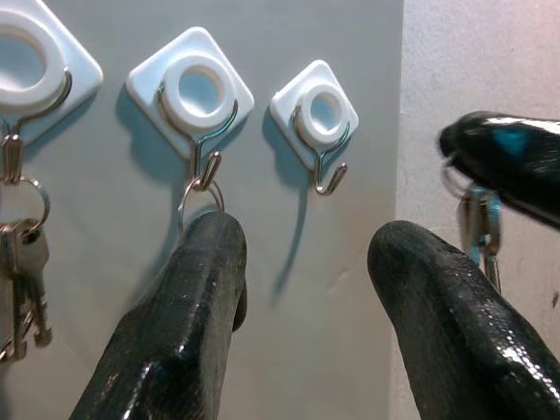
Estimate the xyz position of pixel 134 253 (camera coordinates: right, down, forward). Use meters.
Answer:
(-0.056, 0.017, 0.153)

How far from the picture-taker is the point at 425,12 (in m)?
0.251

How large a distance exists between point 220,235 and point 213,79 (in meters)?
0.097

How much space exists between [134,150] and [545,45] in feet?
1.270

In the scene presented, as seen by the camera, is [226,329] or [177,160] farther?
[177,160]

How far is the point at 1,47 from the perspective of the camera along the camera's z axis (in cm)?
11.9

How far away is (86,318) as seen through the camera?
143 mm

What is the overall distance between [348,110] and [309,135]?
3.3cm

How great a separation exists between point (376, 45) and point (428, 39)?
0.191 feet

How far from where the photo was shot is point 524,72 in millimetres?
338

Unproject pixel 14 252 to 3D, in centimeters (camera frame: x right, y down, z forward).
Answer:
(-8.1, 1.3, 11.9)

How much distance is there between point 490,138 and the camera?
0.141 meters

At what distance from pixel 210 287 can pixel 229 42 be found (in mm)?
134

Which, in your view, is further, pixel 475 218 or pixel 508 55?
pixel 508 55

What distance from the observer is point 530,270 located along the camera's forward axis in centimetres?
36.8

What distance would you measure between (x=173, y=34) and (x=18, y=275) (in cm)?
10.4

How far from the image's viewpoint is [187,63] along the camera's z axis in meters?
0.153

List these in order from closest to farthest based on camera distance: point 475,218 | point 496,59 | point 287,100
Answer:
point 475,218 < point 287,100 < point 496,59

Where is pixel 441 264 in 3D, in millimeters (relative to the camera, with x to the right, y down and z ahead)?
(30, 10, 74)

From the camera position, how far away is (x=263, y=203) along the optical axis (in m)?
0.186

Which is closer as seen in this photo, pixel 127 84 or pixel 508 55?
pixel 127 84

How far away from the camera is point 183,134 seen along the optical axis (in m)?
0.157

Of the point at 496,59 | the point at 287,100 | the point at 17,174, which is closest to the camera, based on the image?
the point at 17,174
